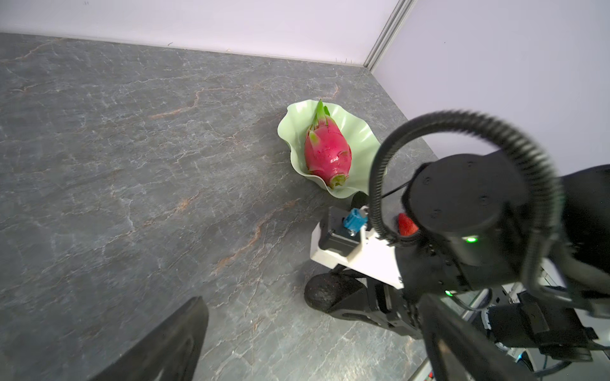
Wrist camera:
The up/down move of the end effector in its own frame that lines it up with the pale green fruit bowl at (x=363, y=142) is 4.2 cm down.
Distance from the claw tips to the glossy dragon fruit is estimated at 29.3 cm.
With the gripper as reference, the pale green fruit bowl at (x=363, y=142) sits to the right.
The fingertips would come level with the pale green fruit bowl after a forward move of 40.8 cm.
